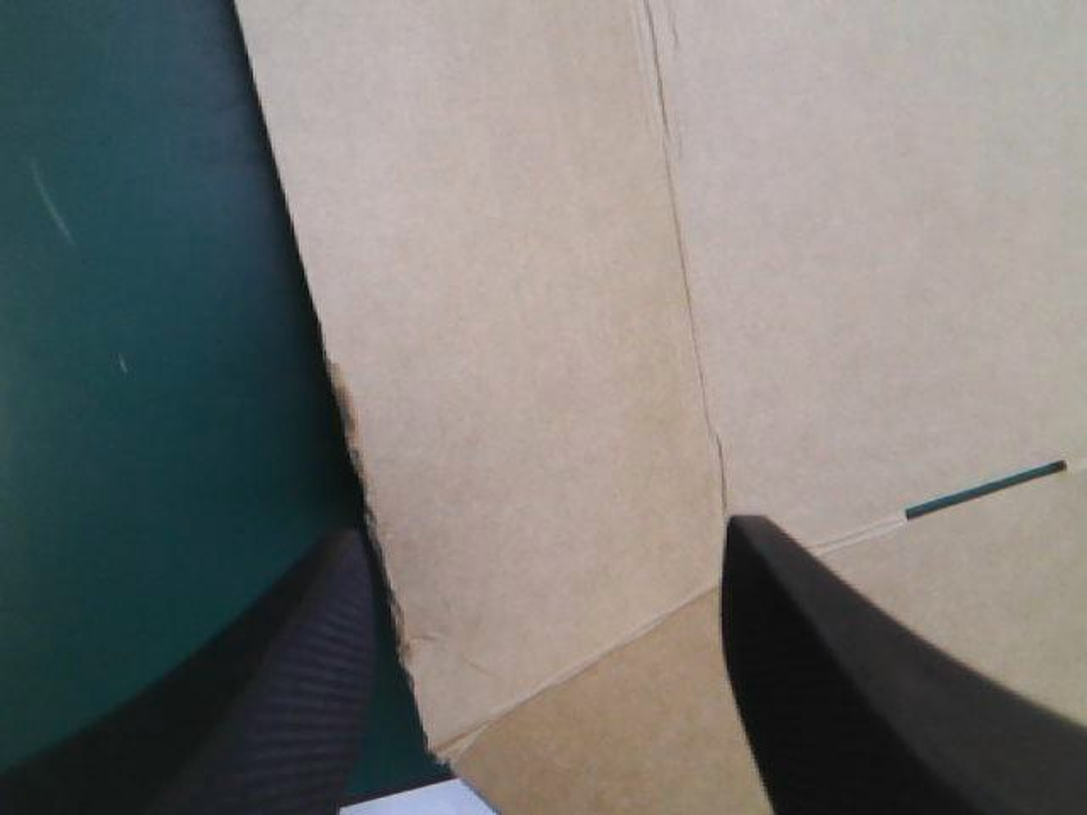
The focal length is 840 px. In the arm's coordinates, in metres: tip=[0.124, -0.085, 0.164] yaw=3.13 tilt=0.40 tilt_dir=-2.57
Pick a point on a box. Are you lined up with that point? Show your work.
Box: at (512, 255)
Spot straight below the gripper: (422, 451)
Error right in the picture: about 0.025 m
Error up in the picture: about 0.045 m
Picture right, in the arm's axes = (cos(yaw), sin(yaw)) = (cos(3.13), sin(3.13)) = (-1.000, 0.012)
Picture up, in the arm's axes = (-sin(yaw), cos(yaw)) = (-0.012, -1.000)
Move = error right * picture right + error up * picture up = 0.025 * (-1.000, 0.012) + 0.045 * (-0.012, -1.000) = (-0.026, -0.045) m
New position = tip + move = (0.124, -0.085) + (-0.026, -0.045) = (0.098, -0.130) m
Length of the move = sqrt((-0.026)^2 + (-0.045)^2) = 0.052 m
Lined up (within 0.02 m)? 0.052 >= 0.02, so no
